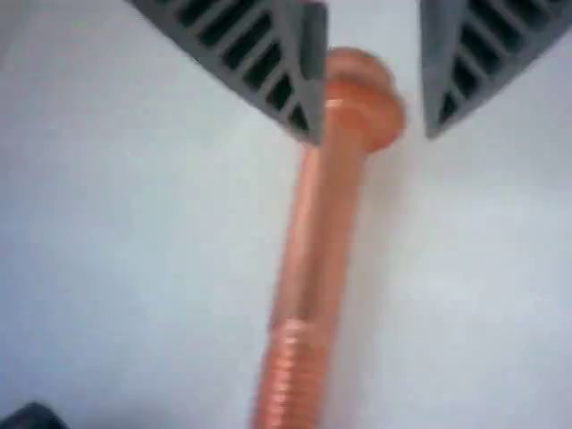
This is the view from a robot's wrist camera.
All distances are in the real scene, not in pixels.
<question>How far is pixel (399, 147) from pixel (365, 196)?</question>
<answer>2.4 centimeters</answer>
<question>Depth reading at pixel (420, 147)?</question>
<answer>16.0 centimeters</answer>
<question>Can you tell how far pixel (399, 147) is from the camera?</question>
<answer>16.0 centimeters</answer>
<question>how far away is pixel (365, 196) from the camera in this shot</question>
<answer>16.7 centimeters</answer>
